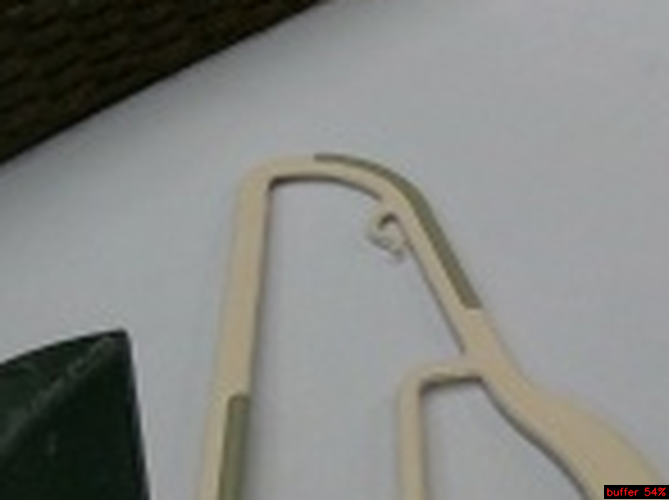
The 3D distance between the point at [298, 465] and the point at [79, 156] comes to 221 millimetres.
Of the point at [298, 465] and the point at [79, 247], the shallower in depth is the point at [298, 465].
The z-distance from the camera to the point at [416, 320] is 327 millimetres.
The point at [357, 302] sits 341 millimetres from the camera.
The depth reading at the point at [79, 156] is 459 millimetres.
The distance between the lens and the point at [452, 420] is 289 millimetres.
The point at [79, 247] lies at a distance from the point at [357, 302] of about 123 millimetres.
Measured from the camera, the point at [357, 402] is 304 millimetres away.
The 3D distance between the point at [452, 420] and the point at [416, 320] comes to 48 millimetres.
